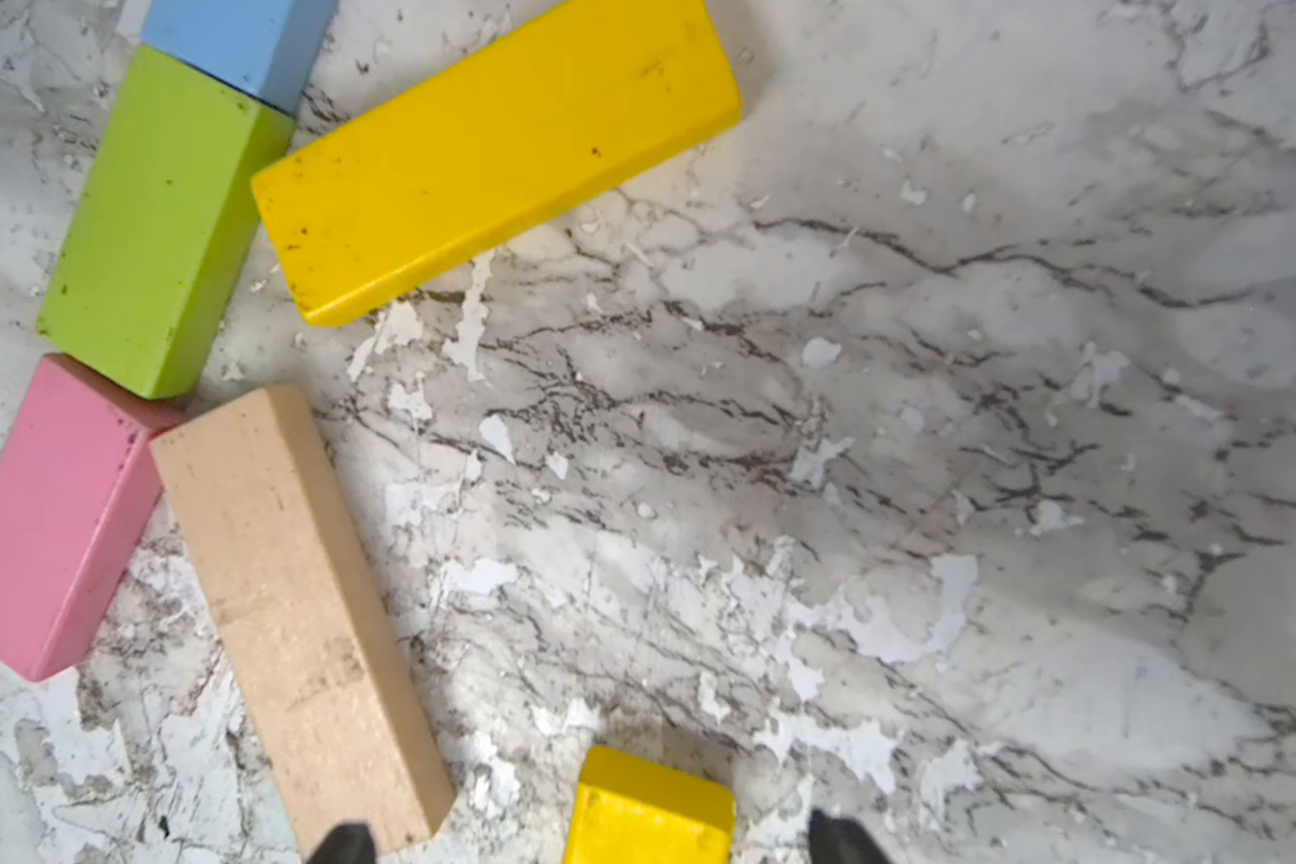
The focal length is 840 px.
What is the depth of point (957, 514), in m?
0.158
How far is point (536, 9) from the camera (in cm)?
16.7
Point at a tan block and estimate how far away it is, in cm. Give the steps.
Pixel: (244, 463)
Endpoints: (221, 407), (389, 849)
Size in the image = sqrt((389 - 221)^2 + (849 - 407)^2) = 473 px
Real size ≈ 8.9 cm
Depth = focal length * real size / size in the image = 840 * 8.9 / 473 = 15.8 cm
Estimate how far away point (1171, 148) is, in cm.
14.8
